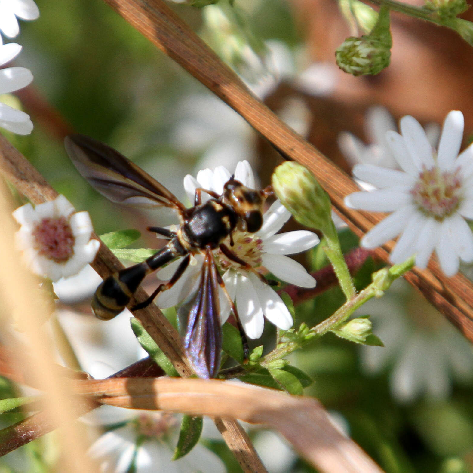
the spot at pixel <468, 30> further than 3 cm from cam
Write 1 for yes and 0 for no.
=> 1
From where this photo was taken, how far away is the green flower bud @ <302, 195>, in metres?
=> 0.060 m
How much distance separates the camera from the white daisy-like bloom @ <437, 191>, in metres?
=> 0.059 m
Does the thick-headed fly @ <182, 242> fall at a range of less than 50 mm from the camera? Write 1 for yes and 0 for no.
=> 0
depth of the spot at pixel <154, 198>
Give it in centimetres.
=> 7.2 cm
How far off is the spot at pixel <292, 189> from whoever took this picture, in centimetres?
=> 6.0 cm
